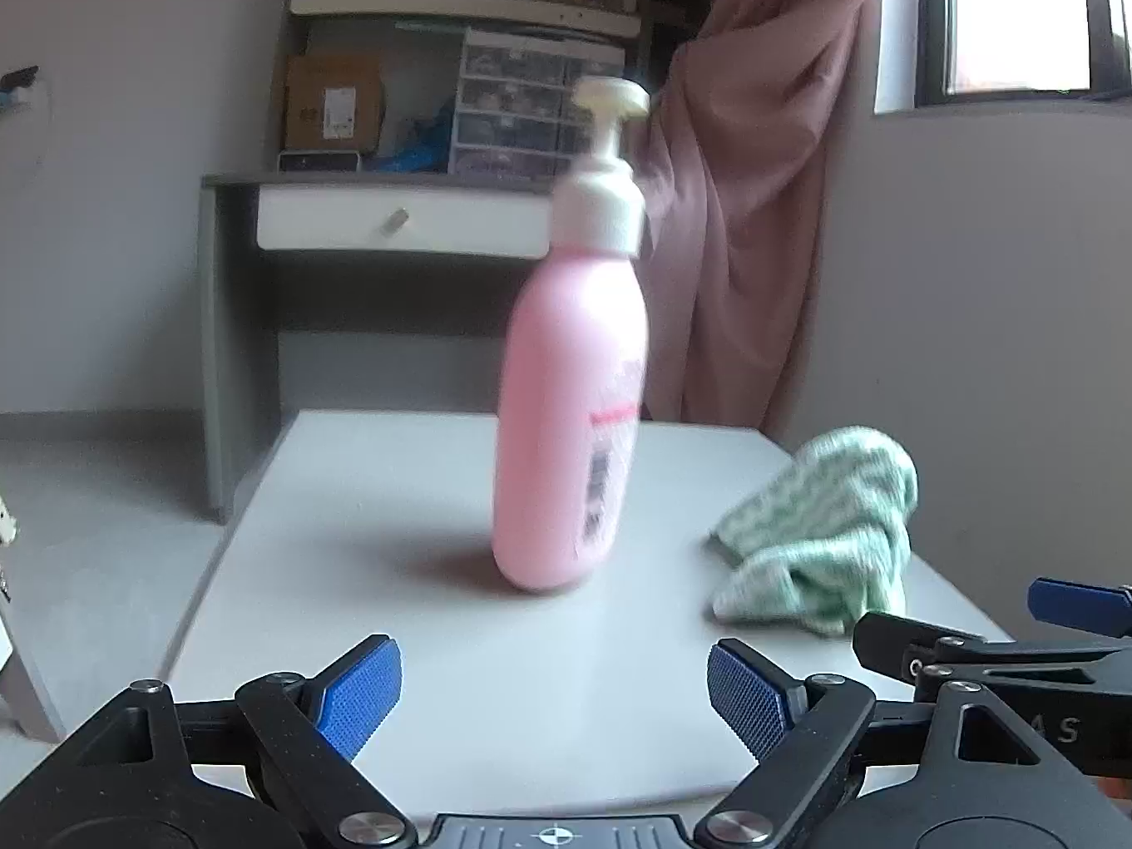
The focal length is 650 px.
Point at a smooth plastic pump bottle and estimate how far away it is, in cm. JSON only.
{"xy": [576, 343], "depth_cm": 26.8}
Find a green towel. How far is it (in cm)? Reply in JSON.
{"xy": [789, 558], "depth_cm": 30.8}
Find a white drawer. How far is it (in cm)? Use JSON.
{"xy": [299, 216], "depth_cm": 138.7}
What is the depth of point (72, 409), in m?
1.870
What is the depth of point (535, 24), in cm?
152.0
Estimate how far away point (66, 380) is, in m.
1.823
